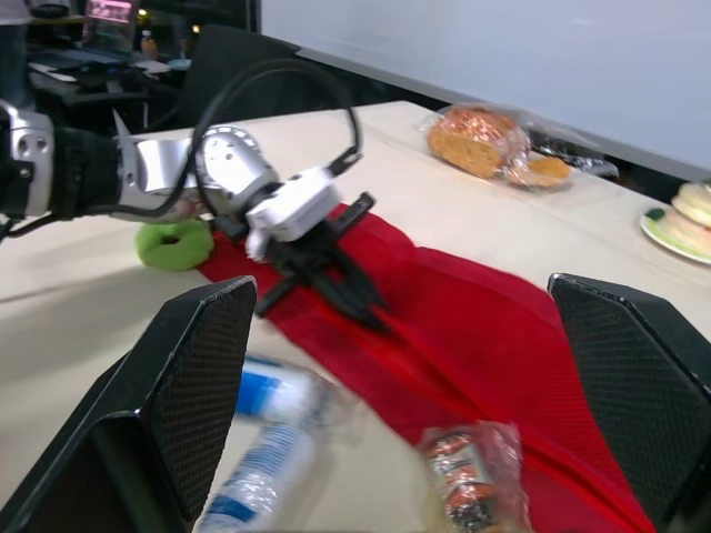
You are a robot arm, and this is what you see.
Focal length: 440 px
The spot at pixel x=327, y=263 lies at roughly 34 centimeters from the camera.
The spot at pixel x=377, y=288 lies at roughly 35 centimeters from the camera.
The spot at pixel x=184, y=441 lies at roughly 7 centimeters from the camera.
